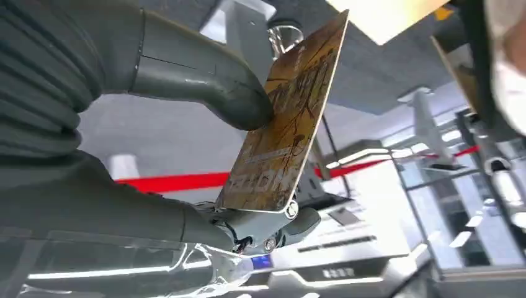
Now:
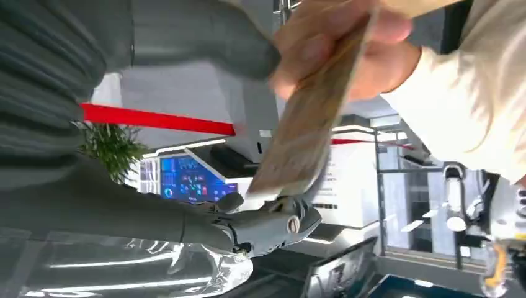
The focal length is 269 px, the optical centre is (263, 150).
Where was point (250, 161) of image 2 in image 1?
hidden
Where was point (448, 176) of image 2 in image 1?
[494, 170]
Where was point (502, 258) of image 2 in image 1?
out of view
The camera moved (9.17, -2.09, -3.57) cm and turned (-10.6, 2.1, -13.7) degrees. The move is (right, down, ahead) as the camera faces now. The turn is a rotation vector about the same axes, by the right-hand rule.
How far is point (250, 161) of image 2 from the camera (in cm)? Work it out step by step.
In image 1: hidden, so can't triangulate
Estimated depth ≈ 106.0 cm
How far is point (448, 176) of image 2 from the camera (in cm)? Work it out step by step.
In image 1: (494, 170)
Lens distortion: small
Corrected for the turn = (494, 170) rotated by (10.6, -2.1, 13.7) degrees = (469, 172)
Parallax in x = 469 - 448 = 21 px
Pixels from centre = 469 - 263 = 206 px
Depth = (focal length · move right - pixels from centre · move ahead) / parallax = (269 · 9.17 - 206 · (-3.57)) / 21 = (2466.73 - (-735.42)) / 21 = 3202.15 / 21 = 152.5 cm
